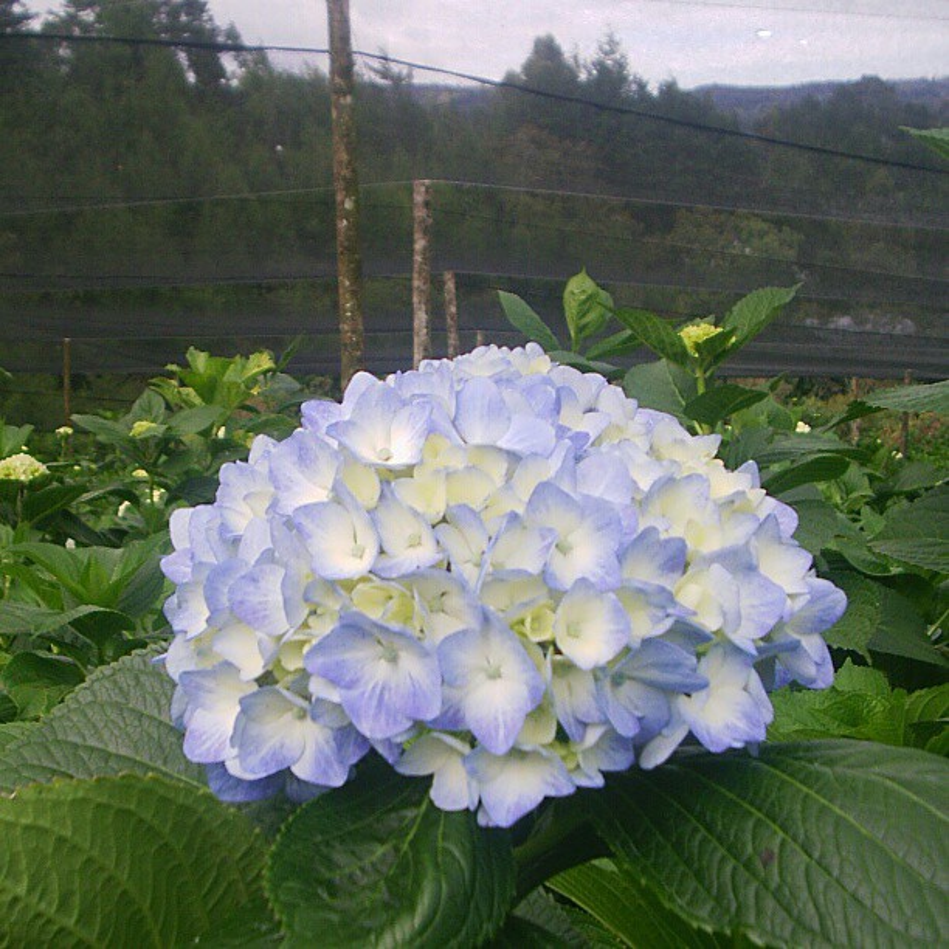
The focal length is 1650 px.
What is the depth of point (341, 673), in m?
0.445
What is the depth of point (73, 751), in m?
0.526
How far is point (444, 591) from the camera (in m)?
0.457
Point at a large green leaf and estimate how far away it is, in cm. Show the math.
Position in the image: (791, 841)
Edges: (596, 819), (946, 856)
Apparent size = √((946 − 596)² + (856 − 819)²) = 352 px
Real size ≈ 9.6 cm
Distance from the camera = focal length × real size / apparent size = 1650 × 9.6 / 352 = 45.0 cm
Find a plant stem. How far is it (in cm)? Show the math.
Position in the image: (555, 850)
Edges: (515, 892), (590, 825)
Apparent size = √((590 − 515)² + (892 − 825)²) = 101 px
Real size ≈ 3.0 cm
Distance from the camera = focal length × real size / apparent size = 1650 × 3.0 / 101 = 49.0 cm
